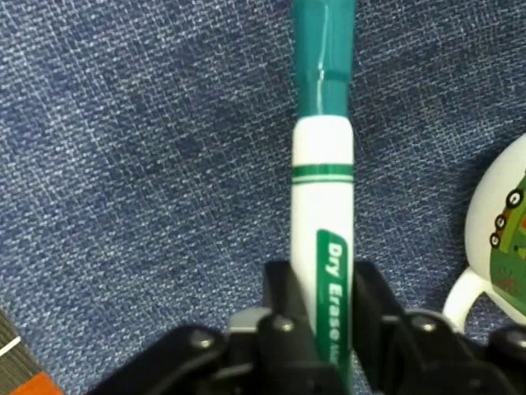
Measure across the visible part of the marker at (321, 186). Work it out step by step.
Actual size ≈ 1.7 cm
Edges: (292, 186), (352, 187)
Size in pixels = √((352 − 292)² + (187 − 186)²) = 60 px
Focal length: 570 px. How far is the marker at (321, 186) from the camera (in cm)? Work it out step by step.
Distance = focal length × actual size ÷ size in pixels = 570 × 1.7 ÷ 60 = 16.1 cm
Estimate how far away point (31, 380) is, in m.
1.205
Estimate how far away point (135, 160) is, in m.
0.270
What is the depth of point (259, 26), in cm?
26.1
